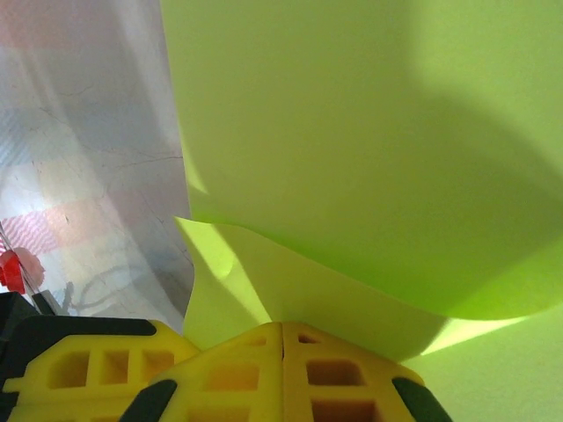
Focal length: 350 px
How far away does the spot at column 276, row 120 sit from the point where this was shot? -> It's about 7.4 centimetres away.
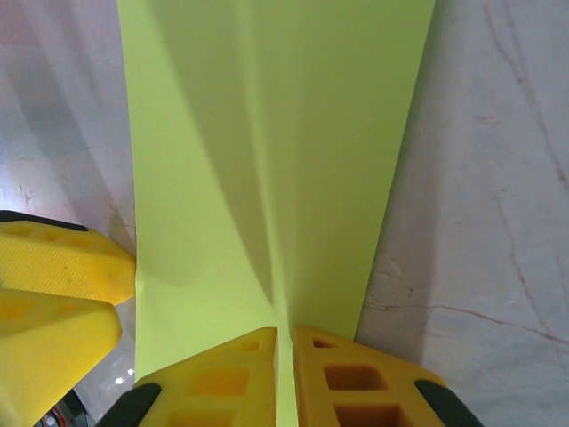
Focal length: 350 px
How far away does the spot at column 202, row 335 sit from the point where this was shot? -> It's about 12.6 centimetres away.
